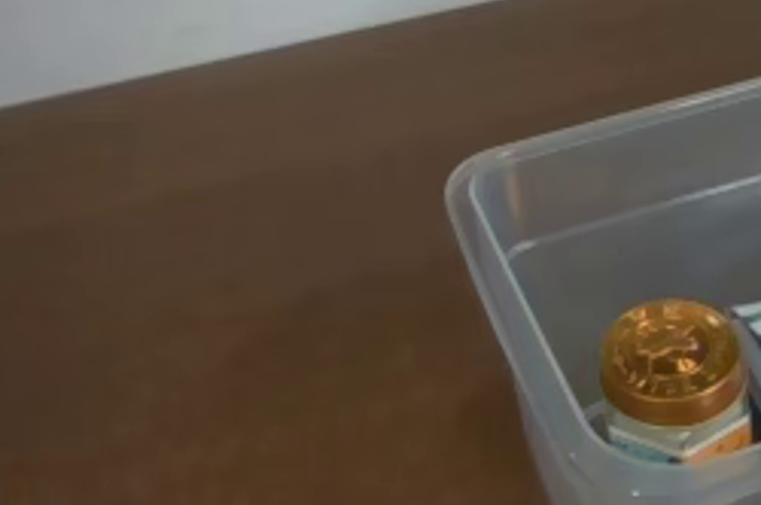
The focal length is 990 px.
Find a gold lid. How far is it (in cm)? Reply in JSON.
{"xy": [671, 357], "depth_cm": 27.5}
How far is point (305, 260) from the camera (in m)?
0.427
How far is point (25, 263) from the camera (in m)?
0.454
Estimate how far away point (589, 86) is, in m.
0.530
